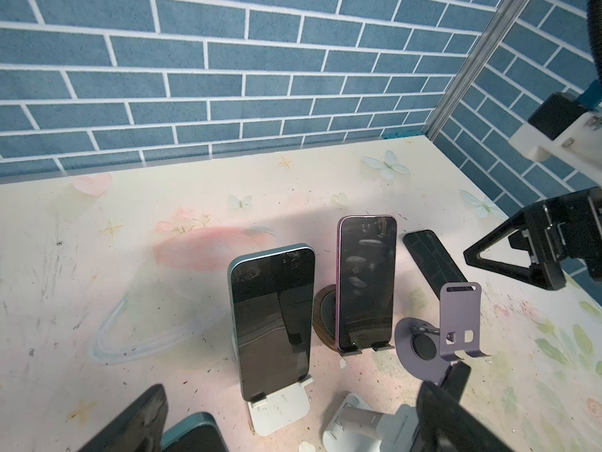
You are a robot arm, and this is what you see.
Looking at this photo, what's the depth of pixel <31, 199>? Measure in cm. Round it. 35 centimeters
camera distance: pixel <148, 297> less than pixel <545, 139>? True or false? False
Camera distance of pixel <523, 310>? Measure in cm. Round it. 45 centimeters
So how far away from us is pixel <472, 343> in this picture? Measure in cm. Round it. 29 centimeters
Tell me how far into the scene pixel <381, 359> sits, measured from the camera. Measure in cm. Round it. 33 centimeters
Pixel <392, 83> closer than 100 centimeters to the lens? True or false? True
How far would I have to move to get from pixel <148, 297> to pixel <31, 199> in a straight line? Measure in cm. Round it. 23 centimeters
